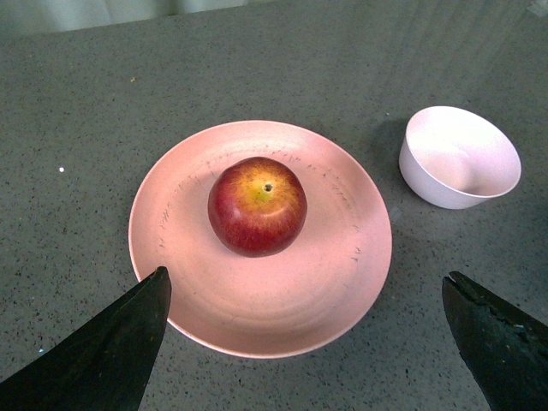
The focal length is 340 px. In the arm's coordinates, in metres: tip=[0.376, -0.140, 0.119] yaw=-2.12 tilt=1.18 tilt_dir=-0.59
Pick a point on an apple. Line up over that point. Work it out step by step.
Apple: pixel (258, 205)
Spot straight below the gripper: (254, 391)
Error right in the image: about -0.009 m
Error up in the image: about 0.105 m
Image right, in the arm's axes = (cos(yaw), sin(yaw)) = (cos(-2.12), sin(-2.12)) = (-0.522, -0.853)
Image up, in the arm's axes = (-sin(yaw), cos(yaw)) = (0.853, -0.522)
Move = error right * image right + error up * image up = -0.009 * (-0.522, -0.853) + 0.105 * (0.853, -0.522) = (0.094, -0.047) m
Target = tip + move = (0.376, -0.140) + (0.094, -0.047) = (0.470, -0.187) m
Distance to move = sqrt(0.094^2 + (-0.047)^2) = 0.105 m
Already lined up (within 0.02 m)? 0.105 >= 0.02, so no
